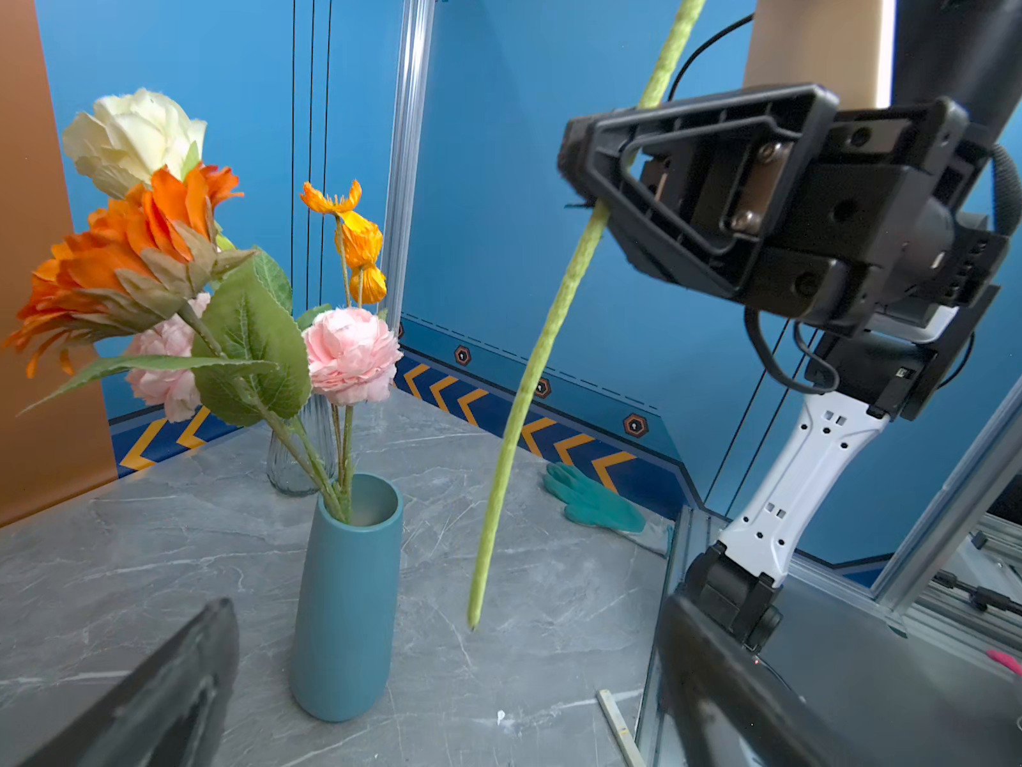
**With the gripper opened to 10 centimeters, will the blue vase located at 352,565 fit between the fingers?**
Yes.

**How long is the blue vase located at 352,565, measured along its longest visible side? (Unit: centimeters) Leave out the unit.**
21.8

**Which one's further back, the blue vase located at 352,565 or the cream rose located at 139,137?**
blue vase

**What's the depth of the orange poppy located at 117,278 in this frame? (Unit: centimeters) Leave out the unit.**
15.7

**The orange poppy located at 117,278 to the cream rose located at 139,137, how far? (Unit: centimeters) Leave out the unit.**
13.0

